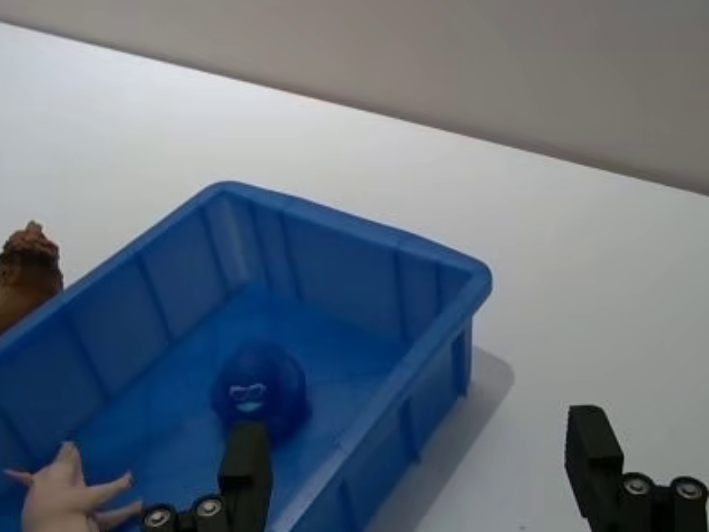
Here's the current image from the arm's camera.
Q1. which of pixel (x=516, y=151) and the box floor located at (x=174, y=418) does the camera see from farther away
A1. Pixel (x=516, y=151).

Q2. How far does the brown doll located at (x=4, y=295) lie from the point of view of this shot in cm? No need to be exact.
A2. 39 centimetres.

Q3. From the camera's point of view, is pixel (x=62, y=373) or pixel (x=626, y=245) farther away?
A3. Pixel (x=626, y=245).

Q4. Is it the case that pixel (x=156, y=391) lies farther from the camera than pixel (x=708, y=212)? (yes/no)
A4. No.

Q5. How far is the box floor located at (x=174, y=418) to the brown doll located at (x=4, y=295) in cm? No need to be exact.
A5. 11 centimetres.

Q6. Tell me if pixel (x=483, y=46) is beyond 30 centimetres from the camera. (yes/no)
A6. Yes.

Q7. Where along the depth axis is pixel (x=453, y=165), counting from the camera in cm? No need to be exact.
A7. 53 centimetres.

